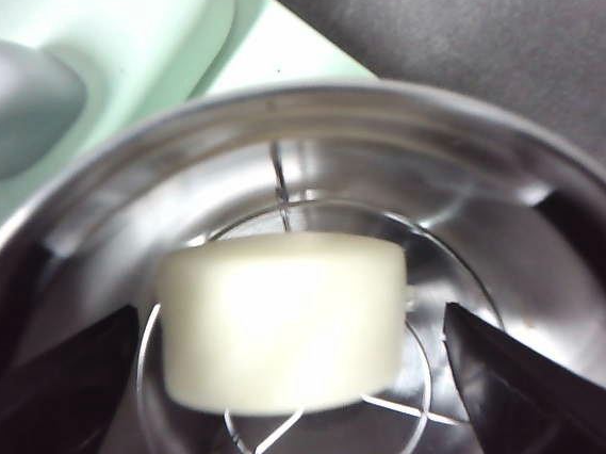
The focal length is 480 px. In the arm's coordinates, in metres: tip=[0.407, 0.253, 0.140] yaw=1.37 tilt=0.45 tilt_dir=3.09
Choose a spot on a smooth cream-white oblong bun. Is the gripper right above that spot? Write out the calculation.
Smooth cream-white oblong bun: at (283, 319)
Spot straight below the gripper: (294, 320)
Offset right in the picture ≈ -0.001 m
Offset up in the picture ≈ 0.004 m
Picture right, in the arm's axes = (cos(yaw), sin(yaw)) = (cos(1.37), sin(1.37)) = (0.199, 0.980)
Picture up, in the arm's axes = (-sin(yaw), cos(yaw)) = (-0.980, 0.199)
Move = offset right · picture right + offset up · picture up = -0.001 · (0.199, 0.980) + 0.004 · (-0.980, 0.199) = (-0.004, 0.000) m
New position = tip + move = (0.407, 0.253) + (-0.004, 0.000) = (0.403, 0.253) m
Distance to move = √((-0.004)² + 0.000²) = 0.004 m
Lined up (within 0.02 m)? 0.004 < 0.02, so yes
